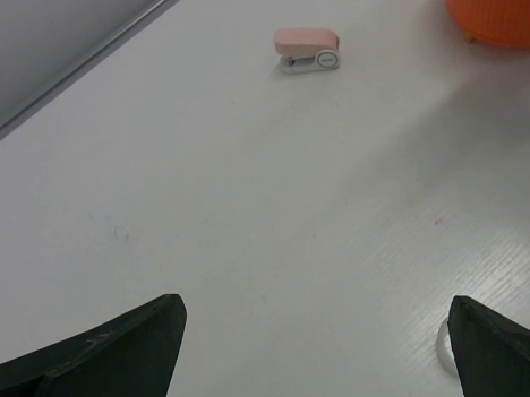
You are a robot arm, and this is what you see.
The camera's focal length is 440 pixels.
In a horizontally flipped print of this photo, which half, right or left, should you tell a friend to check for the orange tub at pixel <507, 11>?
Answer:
left
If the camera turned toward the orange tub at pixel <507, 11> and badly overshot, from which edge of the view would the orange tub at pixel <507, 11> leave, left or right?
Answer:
left
